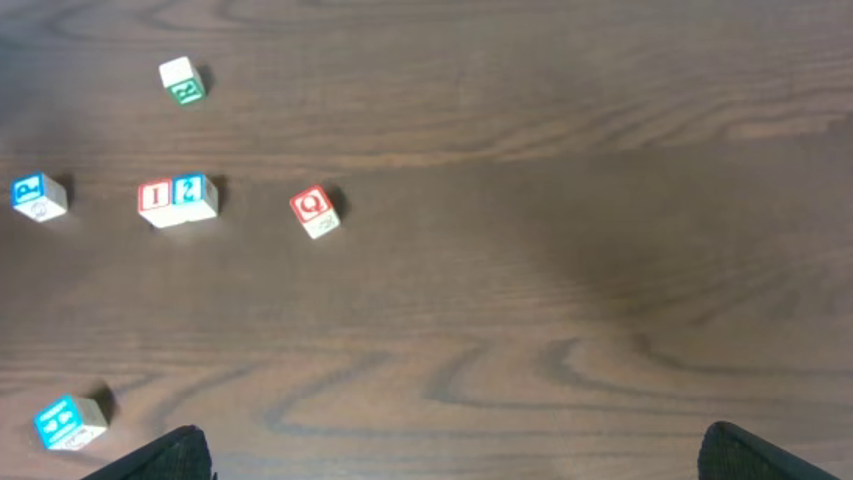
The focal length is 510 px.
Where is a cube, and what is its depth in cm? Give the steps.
Location: (38, 194)
Endpoints: (32, 174), (46, 220)
Size in the image = √((46 − 32)² + (220 − 174)²) = 48 px
Real size ≈ 4.4 cm
Distance = focal length × real size / size in the image = 510 × 4.4 / 48 = 46.8 cm
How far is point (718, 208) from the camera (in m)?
0.457
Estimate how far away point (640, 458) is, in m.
0.384
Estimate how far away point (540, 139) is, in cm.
49.3
